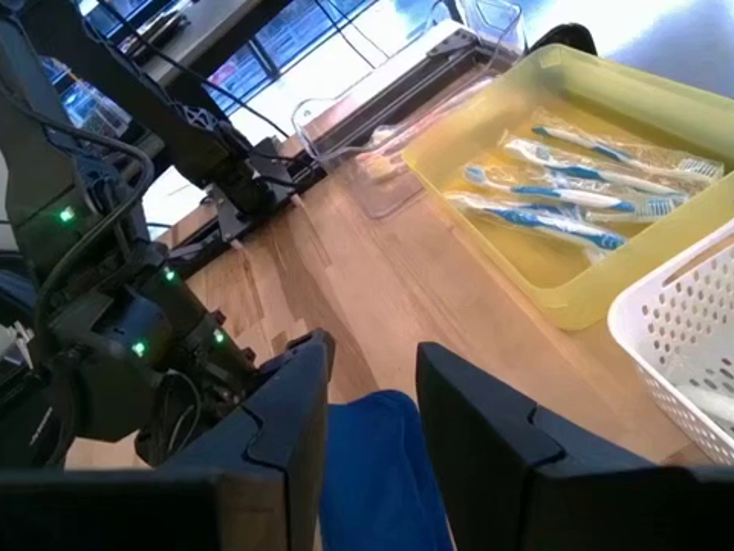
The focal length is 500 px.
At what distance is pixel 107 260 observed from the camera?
301 millimetres

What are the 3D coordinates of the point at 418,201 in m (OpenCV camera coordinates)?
(0.056, -0.083, 0.563)

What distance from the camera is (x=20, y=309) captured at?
0.657 m

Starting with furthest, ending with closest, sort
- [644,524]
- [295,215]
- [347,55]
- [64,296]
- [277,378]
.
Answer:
[347,55] → [295,215] → [64,296] → [277,378] → [644,524]

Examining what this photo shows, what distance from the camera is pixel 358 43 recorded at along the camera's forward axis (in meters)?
3.197

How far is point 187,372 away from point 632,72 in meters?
0.429

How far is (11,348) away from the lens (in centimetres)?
108.5

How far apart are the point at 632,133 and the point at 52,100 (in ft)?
1.561

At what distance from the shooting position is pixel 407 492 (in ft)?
1.179

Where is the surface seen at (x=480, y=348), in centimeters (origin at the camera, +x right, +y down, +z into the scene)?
(9.1, 5.9, 40.8)

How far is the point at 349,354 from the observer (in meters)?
0.472

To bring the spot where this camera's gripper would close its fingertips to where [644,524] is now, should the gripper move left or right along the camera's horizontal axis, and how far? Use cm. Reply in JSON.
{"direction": "right", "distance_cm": 2.0}

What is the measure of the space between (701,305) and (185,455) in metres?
0.322

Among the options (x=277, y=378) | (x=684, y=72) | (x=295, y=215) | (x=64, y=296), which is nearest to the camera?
(x=277, y=378)

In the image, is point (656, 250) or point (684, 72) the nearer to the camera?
point (656, 250)

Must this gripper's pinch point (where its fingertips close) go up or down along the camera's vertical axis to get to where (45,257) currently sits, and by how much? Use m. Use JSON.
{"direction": "up", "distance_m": 0.030}

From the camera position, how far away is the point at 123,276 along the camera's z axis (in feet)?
0.980

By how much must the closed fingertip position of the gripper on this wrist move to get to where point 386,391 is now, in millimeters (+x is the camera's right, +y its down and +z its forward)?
(13, 79, 310)

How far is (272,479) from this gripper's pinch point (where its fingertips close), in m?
0.058

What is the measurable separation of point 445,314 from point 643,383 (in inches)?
6.35

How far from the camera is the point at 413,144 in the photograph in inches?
20.48

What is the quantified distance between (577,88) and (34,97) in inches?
18.83

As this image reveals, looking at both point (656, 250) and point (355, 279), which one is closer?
point (656, 250)

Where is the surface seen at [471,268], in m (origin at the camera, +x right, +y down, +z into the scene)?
(0.095, -0.006, 0.464)

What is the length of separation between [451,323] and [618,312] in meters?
0.172

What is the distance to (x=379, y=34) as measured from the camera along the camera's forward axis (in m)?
3.111
